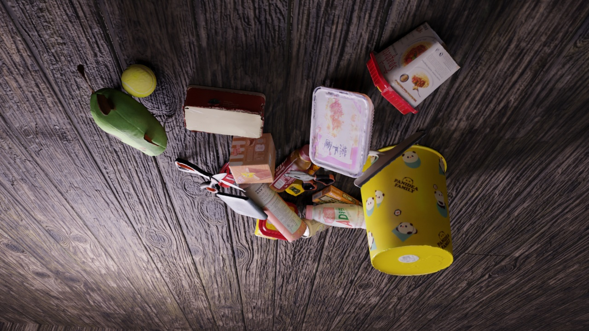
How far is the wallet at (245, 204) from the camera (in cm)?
111.3
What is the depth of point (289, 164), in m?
1.04
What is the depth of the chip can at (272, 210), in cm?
115.3
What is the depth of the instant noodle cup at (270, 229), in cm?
127.5
